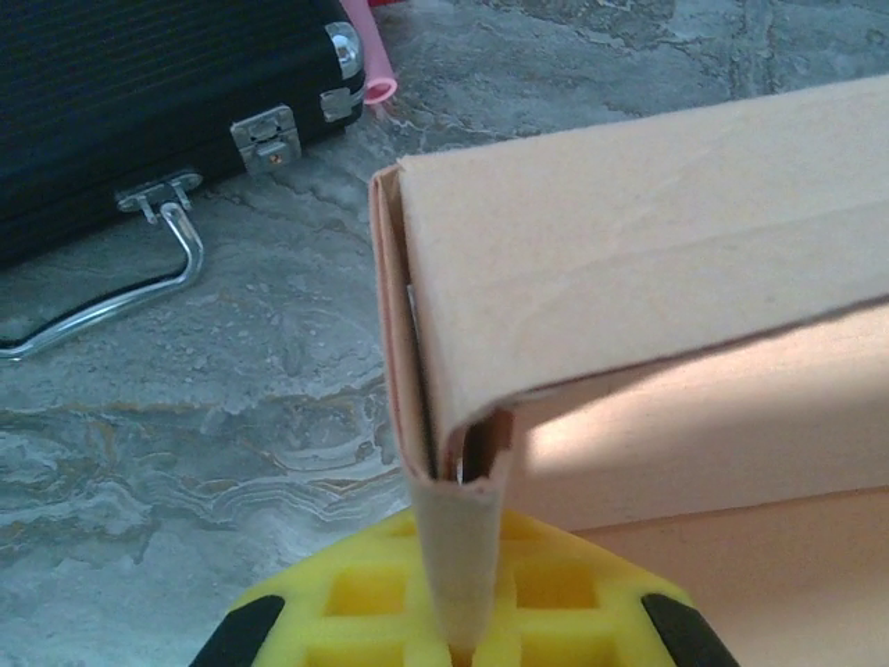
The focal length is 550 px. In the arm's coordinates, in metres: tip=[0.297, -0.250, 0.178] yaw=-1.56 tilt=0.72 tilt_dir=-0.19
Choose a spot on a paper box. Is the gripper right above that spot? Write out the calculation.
Paper box: at (639, 236)
Where the gripper would land: (399, 501)
Gap right in the image ≈ 0.017 m
Gap up in the image ≈ 0.040 m
Image right, in the arm's axes = (cos(yaw), sin(yaw)) = (cos(-1.56), sin(-1.56)) = (0.011, -1.000)
Image up, in the arm's axes = (-sin(yaw), cos(yaw)) = (1.000, 0.011)
Move = gap right × image right + gap up × image up = 0.017 × (0.011, -1.000) + 0.040 × (1.000, 0.011) = (0.040, -0.017) m
Goal = tip + move = (0.297, -0.250) + (0.040, -0.017) = (0.337, -0.267) m
Length of the move = √(0.040² + (-0.017)²) = 0.043 m
Lined up (within 0.02 m)? 0.043 ≥ 0.02, so no
